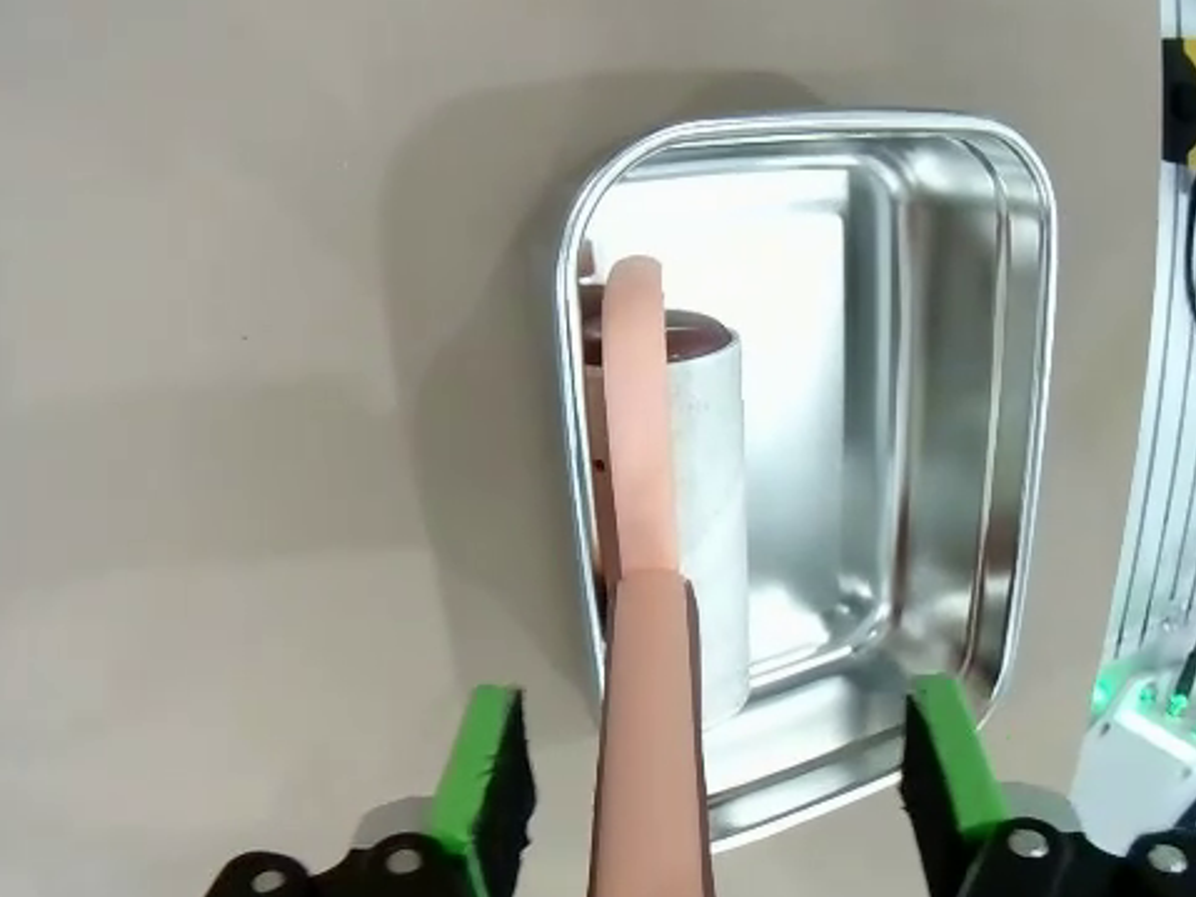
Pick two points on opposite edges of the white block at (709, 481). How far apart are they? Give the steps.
Real size ~ 10.1 cm
Endpoints: (703, 317), (720, 721)
Size in pixels = sqrt((720 - 703)**2 + (721 - 317)**2) = 404 px
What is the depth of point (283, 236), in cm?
18.8
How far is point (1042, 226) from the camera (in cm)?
20.8
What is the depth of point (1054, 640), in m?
0.36
